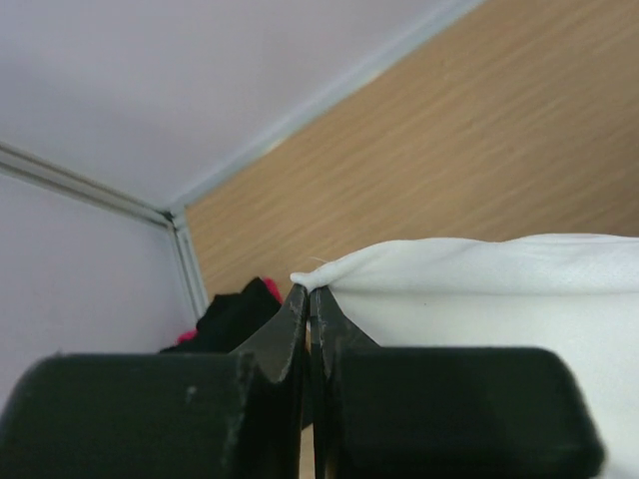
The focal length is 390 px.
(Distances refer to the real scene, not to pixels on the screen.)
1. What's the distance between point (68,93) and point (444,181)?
approx. 509 millimetres
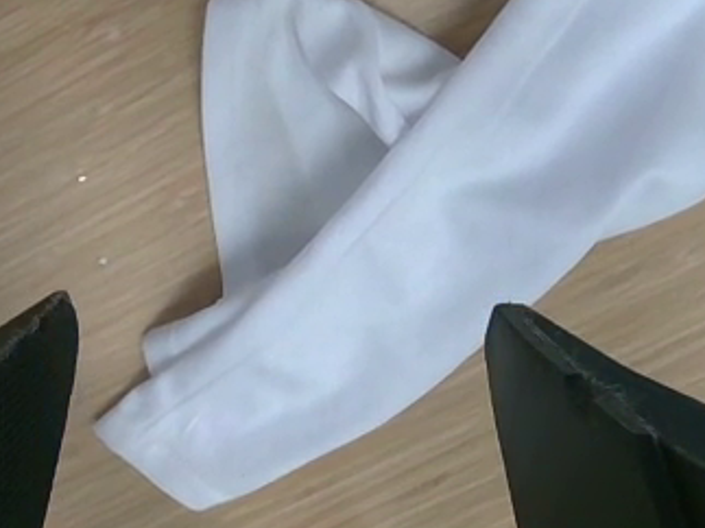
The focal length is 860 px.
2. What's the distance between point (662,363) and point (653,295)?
approx. 39 millimetres
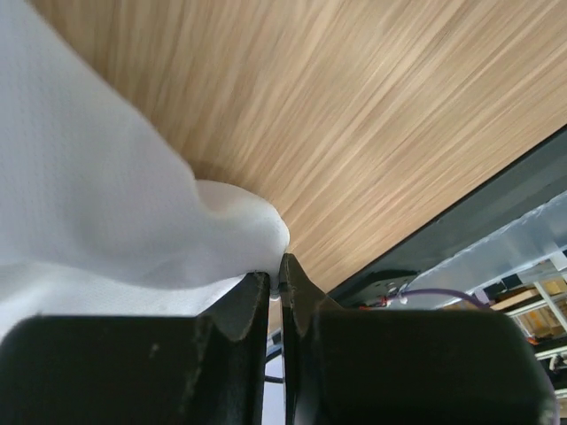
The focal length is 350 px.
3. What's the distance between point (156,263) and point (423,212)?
approx. 167 millimetres
